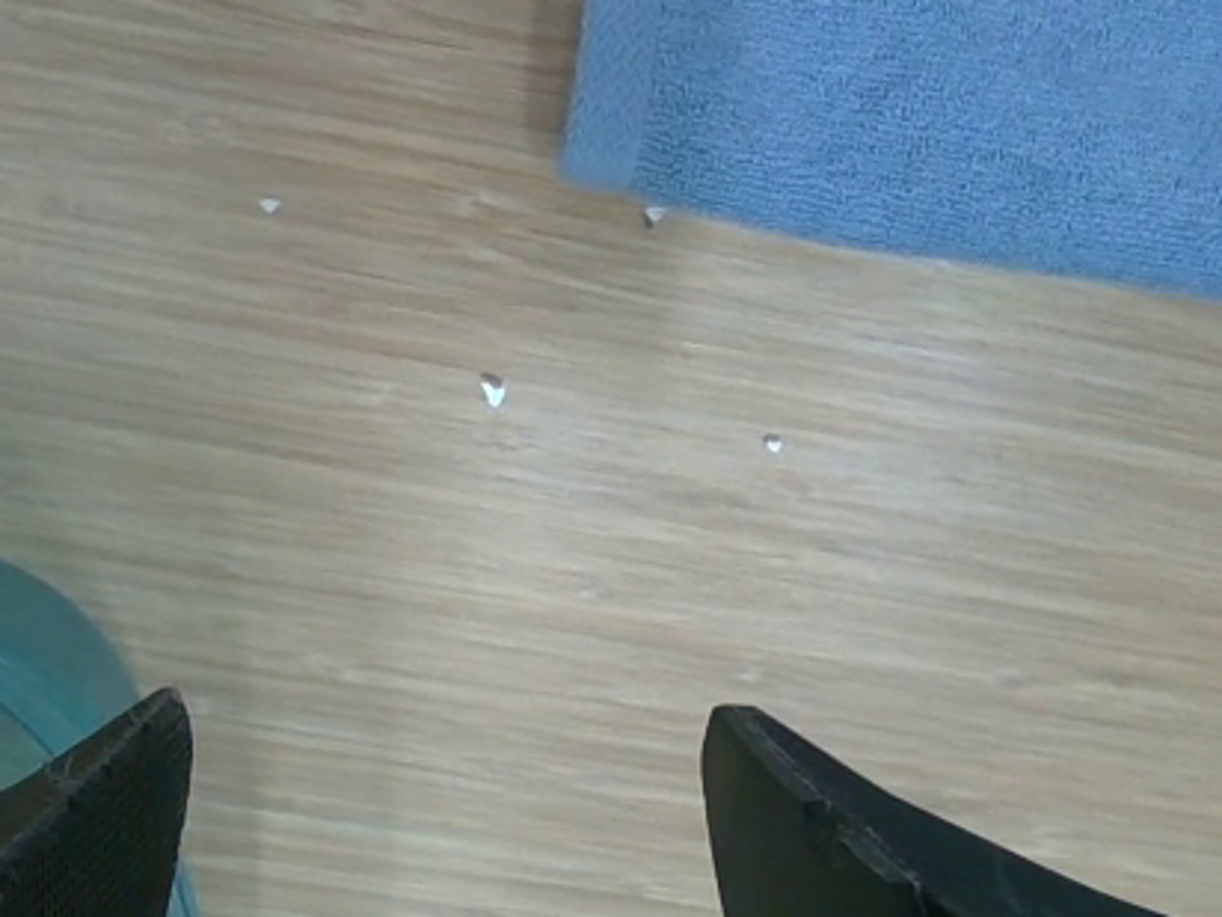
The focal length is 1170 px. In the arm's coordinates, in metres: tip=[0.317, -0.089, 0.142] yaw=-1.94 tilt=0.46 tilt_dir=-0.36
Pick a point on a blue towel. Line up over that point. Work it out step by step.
Blue towel: pixel (1116, 69)
Spot straight below the gripper: (463, 427)
Error right in the image ≈ 0.125 m
Error up in the image ≈ 0.078 m
Image right, in the arm's axes = (cos(yaw), sin(yaw)) = (cos(-1.94), sin(-1.94)) = (-0.361, -0.933)
Image up, in the arm's axes = (-sin(yaw), cos(yaw)) = (0.933, -0.361)
Move = error right × image right + error up × image up = 0.125 × (-0.361, -0.933) + 0.078 × (0.933, -0.361) = (0.028, -0.145) m
Target = tip + move = (0.317, -0.089) + (0.028, -0.145) = (0.345, -0.234) m
Length of the move = √(0.028² + (-0.145)²) = 0.148 m
Already lined up (within 0.02 m)? 0.148 ≥ 0.02, so no
